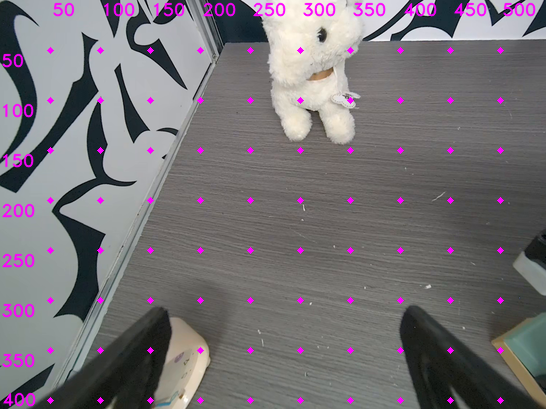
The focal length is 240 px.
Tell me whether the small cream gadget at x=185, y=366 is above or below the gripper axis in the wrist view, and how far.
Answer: down: 176 mm
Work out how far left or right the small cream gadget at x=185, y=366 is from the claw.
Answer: left: 96 mm
